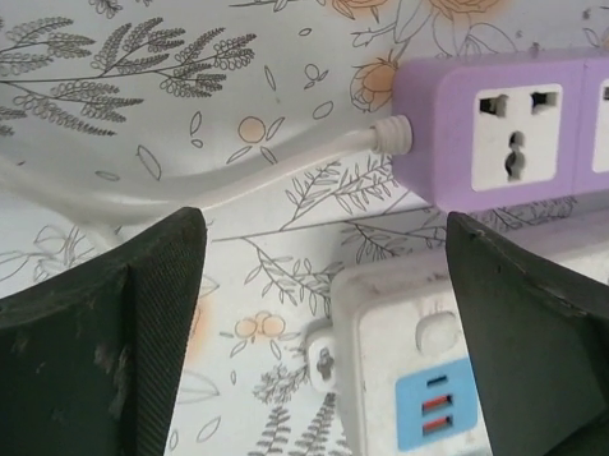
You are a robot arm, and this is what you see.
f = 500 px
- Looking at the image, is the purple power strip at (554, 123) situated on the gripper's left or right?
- To reach the purple power strip at (554, 123), the hand has to go right.
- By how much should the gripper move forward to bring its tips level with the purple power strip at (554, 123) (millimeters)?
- To be level with the purple power strip at (554, 123), the gripper must still advance 36 mm.
